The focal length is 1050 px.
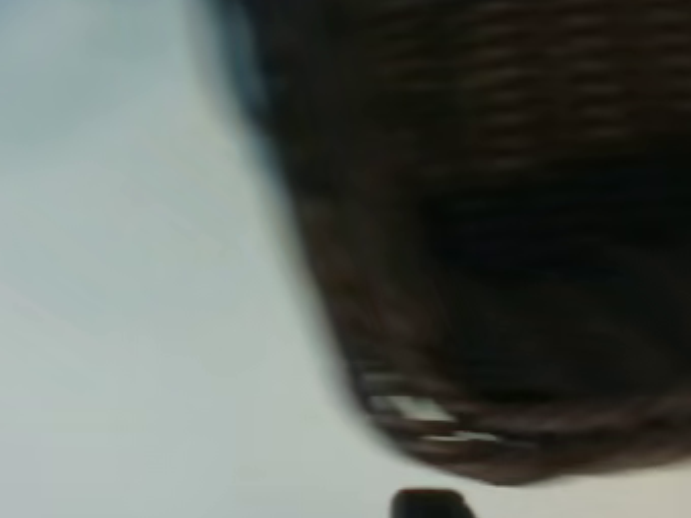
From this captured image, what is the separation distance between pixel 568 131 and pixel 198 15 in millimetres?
102

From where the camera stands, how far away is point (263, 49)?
10.70 inches

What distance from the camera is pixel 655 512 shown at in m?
0.292

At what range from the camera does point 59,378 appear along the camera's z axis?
0.918 ft

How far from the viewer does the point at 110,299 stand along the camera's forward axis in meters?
0.279

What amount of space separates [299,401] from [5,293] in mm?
84

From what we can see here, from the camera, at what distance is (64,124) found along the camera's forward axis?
0.273m

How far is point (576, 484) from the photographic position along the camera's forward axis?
290mm

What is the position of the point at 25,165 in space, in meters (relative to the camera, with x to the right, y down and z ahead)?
(-0.085, -0.025, 0.273)

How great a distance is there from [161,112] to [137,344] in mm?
62

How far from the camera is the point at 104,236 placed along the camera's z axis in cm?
27.7

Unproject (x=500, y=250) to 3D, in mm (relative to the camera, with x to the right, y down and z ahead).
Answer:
(41, -2, 283)

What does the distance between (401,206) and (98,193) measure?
0.080 meters

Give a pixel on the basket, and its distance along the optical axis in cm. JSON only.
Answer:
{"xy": [561, 49], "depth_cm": 27.9}

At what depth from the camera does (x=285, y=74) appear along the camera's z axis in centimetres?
27.2
